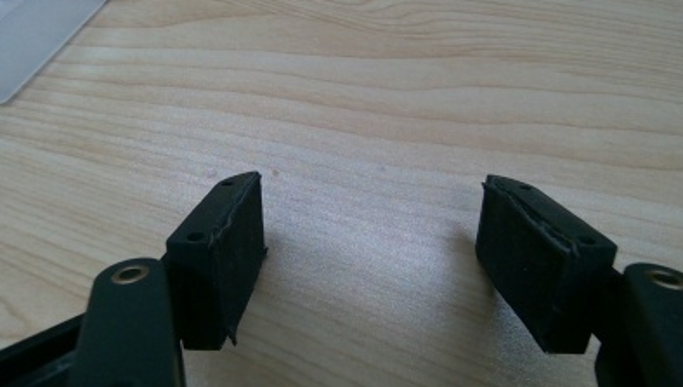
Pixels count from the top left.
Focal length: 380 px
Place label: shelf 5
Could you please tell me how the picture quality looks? The picture is a little soft and grainy, with a pale sheen of light on the surface.
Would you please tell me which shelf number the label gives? The label gives shelf 5.
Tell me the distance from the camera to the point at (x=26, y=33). Maybe 5.6 in.
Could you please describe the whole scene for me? Two black gripper fingers reach in from the lower left and lower right, held apart over a light surface with a wood-grain pattern. The space between the fingers is empty. Part of a pale greyish object with a straight edge shows in the top left corner.
